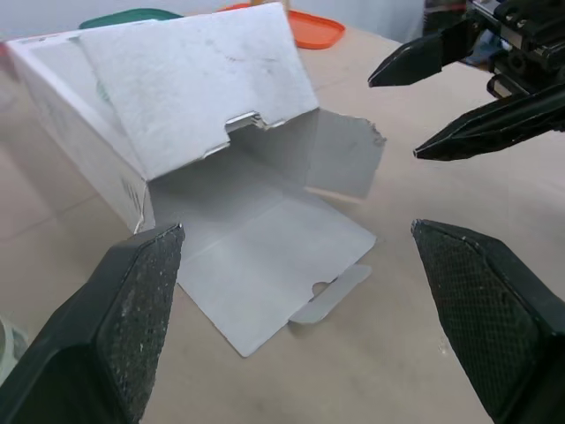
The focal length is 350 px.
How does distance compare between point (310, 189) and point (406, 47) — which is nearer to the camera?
point (406, 47)

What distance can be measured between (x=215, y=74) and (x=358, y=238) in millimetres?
162

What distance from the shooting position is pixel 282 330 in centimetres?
21.7

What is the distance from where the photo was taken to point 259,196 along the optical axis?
306 mm

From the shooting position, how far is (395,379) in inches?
7.90

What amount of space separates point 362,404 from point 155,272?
0.530 feet

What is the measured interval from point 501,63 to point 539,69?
27 millimetres

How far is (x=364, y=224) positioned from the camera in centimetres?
29.3

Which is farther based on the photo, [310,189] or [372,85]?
[310,189]

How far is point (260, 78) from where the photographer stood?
0.773 ft

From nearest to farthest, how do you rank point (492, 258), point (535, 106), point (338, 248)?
point (492, 258) < point (535, 106) < point (338, 248)

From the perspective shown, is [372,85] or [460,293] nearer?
[460,293]

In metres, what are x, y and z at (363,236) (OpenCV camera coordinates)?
(0.066, 0.021, 0.283)

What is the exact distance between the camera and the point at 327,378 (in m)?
0.198

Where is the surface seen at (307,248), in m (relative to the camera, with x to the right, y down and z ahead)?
(0.020, 0.029, 0.269)

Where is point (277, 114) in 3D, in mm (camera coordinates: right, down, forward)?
(-3, -66, 238)

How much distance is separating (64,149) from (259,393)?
28.6 cm

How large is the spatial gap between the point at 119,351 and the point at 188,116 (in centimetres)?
16.9

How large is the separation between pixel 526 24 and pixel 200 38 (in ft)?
0.600

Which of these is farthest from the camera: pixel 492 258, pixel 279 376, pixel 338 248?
pixel 338 248

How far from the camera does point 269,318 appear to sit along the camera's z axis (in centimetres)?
22.3

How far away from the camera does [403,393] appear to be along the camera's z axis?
0.640 feet

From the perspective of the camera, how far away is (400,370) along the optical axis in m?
0.205
